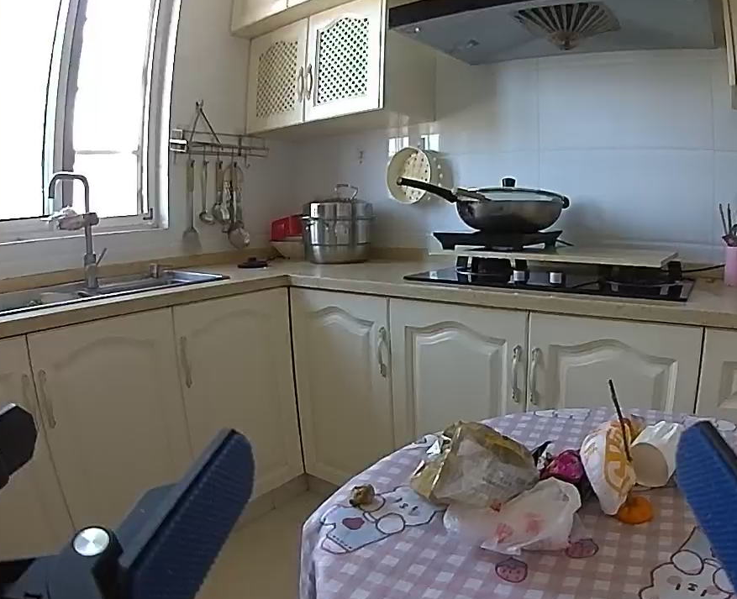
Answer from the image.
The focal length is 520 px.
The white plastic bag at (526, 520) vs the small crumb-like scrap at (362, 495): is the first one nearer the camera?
Yes.
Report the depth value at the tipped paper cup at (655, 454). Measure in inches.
Depth: 17.5 in.
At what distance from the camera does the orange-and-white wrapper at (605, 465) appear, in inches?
Approximately 15.7 in.
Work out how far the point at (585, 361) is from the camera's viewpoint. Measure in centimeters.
Looks like 109.7 cm.
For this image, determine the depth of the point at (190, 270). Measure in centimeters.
Around 195.6 cm.
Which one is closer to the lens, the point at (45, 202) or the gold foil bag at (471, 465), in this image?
The gold foil bag at (471, 465), it seems.
